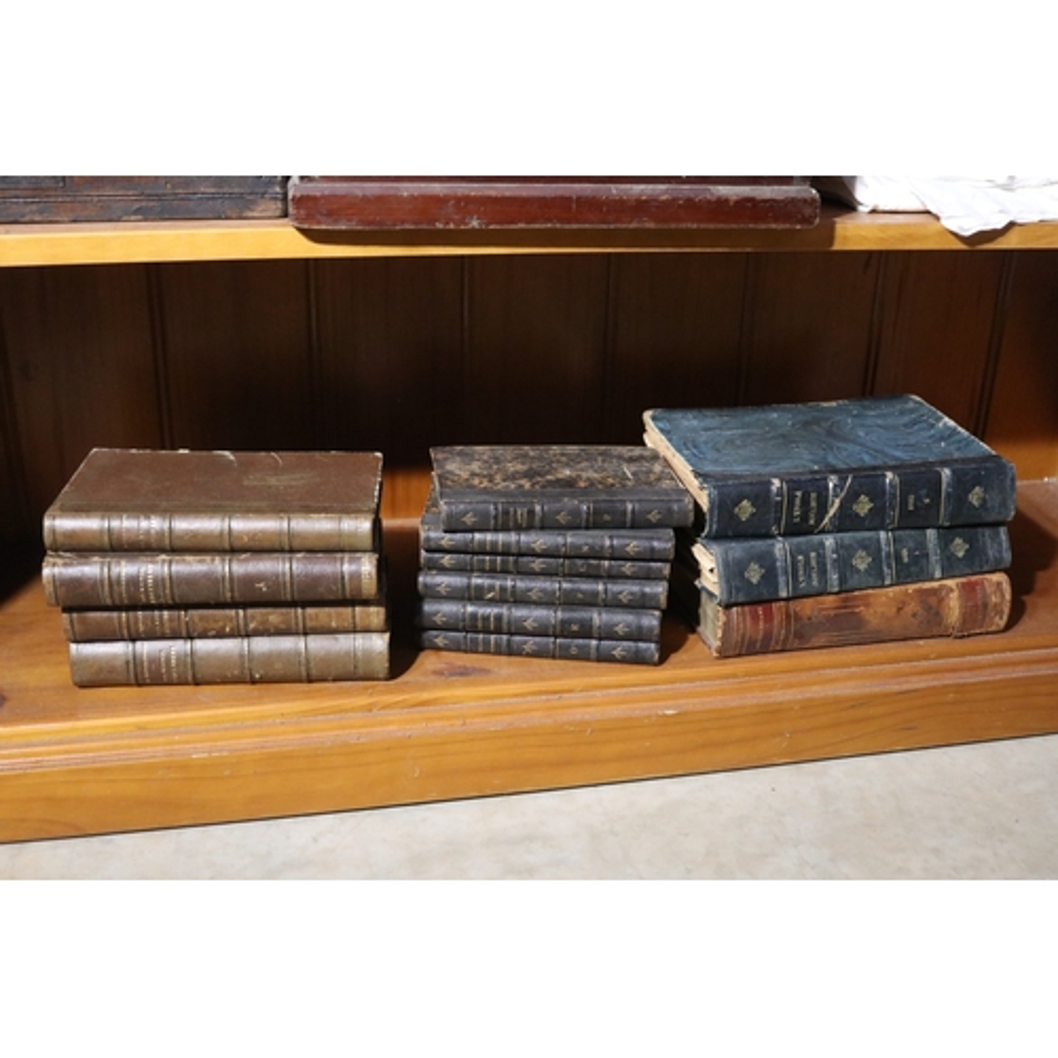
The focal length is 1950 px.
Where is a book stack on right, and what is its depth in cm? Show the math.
Location: (838, 523)
Edge pixels: (699, 511), (1008, 540)
Apparent span = sqrt((1008 - 699)^2 + (540 - 511)^2) = 310 px
True span ≈ 22.4 cm
Depth = focal length * true span / apparent span = 1950 * 22.4 / 310 = 140.9 cm
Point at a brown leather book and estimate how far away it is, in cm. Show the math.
Location: (219, 500)
Edge pixels: (45, 513), (379, 496)
Apparent span = sqrt((379 - 45)^2 + (513 - 496)^2) = 334 px
True span ≈ 22.7 cm
Depth = focal length * true span / apparent span = 1950 * 22.7 / 334 = 132.5 cm
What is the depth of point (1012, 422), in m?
1.72
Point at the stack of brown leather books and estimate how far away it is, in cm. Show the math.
Location: (221, 568)
Edge pixels: (43, 568), (381, 572)
Apparent span = sqrt((381 - 43)^2 + (572 - 568)^2) = 338 px
True span ≈ 23.0 cm
Depth = focal length * true span / apparent span = 1950 * 23.0 / 338 = 132.7 cm
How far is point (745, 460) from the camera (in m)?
1.41
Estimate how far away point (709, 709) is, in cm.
139.2
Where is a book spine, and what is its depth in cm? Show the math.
Location: (208, 578)
Edge pixels: (43, 578), (377, 574)
Apparent span = sqrt((377 - 43)^2 + (578 - 574)^2) = 334 px
True span ≈ 22.5 cm
Depth = focal length * true span / apparent span = 1950 * 22.5 / 334 = 131.4 cm
